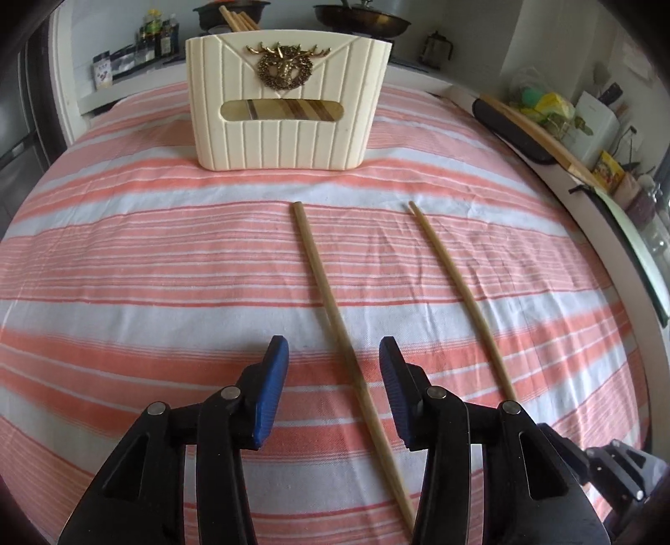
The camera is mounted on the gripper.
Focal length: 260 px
**Question:** please estimate depth for the cream ribbed holder at (289, 105)
In m, please.
**Answer:** 0.165

**Question:** how far away is the striped cloth at (168, 273) from the cream ribbed holder at (289, 105)
In m, please.
**Answer:** 0.149

**Question:** Would you say the striped cloth at (168, 273) sits under 0.09 m away from the camera? Write 1 for yes and 0 for no.
**Answer:** 0

**Question:** Does pixel (272, 135) lie farther from the camera than pixel (484, 141)? Write 1 for yes and 0 for no.
**Answer:** 0

**Question:** Depth-wise, which is further back, pixel (304, 286) or pixel (485, 251)?
**Answer:** pixel (485, 251)

